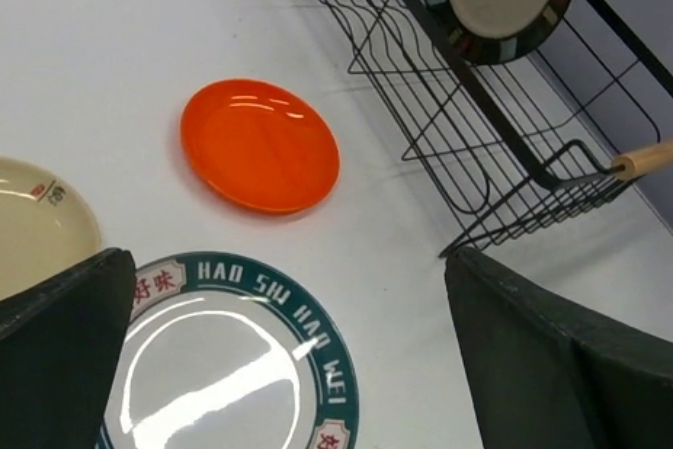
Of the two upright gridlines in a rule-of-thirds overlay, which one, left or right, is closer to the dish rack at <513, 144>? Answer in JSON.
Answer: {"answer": "right"}
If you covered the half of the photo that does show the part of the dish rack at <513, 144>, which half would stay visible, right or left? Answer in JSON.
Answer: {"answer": "left"}
